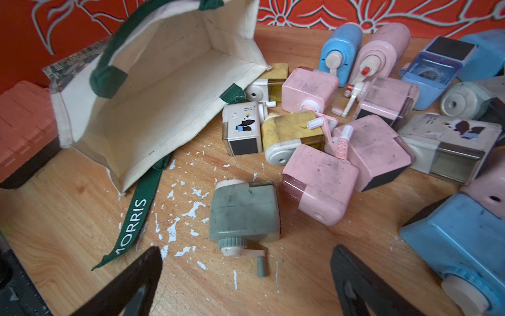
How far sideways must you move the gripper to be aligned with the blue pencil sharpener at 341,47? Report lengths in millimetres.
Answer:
154 mm to the right.
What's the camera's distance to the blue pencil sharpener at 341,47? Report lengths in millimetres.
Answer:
295 mm.
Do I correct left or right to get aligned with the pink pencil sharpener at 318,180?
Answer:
Right.
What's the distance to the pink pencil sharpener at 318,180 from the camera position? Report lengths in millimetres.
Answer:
207 mm.
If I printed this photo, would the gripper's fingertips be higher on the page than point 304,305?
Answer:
Yes.
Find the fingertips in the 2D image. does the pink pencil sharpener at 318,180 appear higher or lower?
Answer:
Higher.
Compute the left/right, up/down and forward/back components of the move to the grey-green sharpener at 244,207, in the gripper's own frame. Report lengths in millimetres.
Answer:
5 mm to the left, 53 mm down, 93 mm forward.
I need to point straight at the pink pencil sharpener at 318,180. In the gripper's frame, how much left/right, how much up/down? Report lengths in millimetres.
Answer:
81 mm to the right, 30 mm down.
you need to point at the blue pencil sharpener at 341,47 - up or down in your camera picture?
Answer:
Up.
